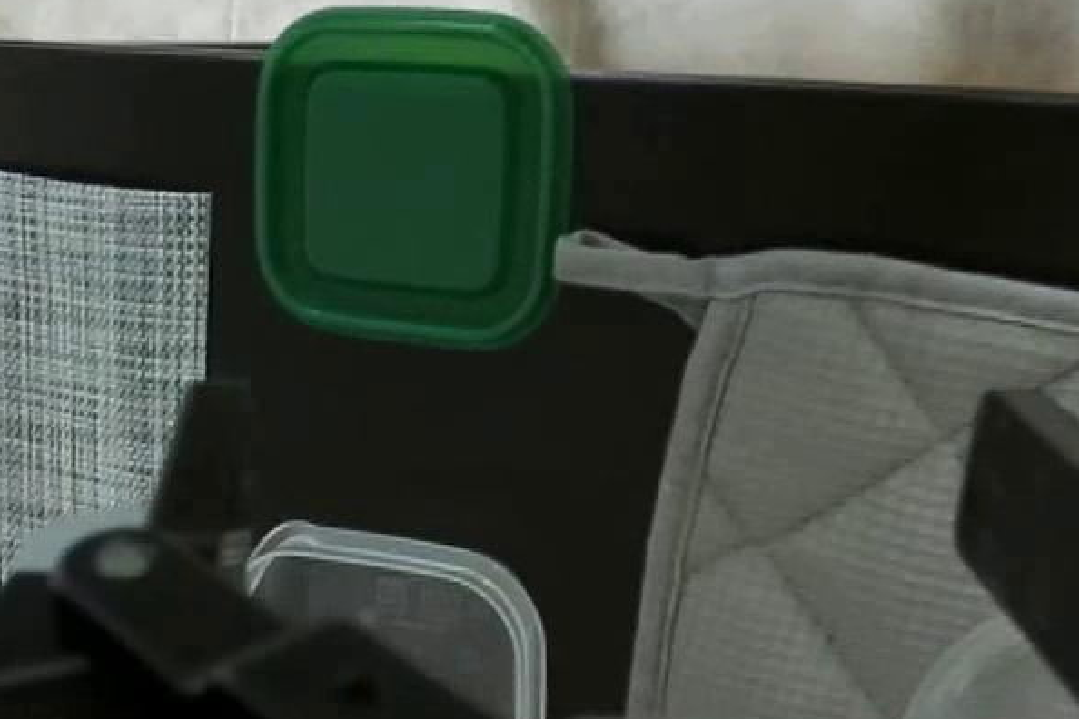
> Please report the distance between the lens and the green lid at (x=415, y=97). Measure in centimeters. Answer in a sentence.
The depth of the green lid at (x=415, y=97) is 35.3 centimeters.
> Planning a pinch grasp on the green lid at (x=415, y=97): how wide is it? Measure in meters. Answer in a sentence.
The real-world width of the green lid at (x=415, y=97) is close to 0.088 meters.
